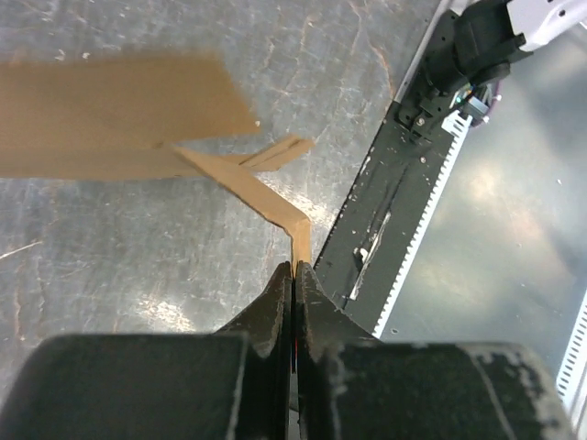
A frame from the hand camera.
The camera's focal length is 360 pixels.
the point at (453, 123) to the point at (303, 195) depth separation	2.8in
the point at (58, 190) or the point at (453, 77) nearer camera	the point at (58, 190)
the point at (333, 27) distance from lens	19.2in
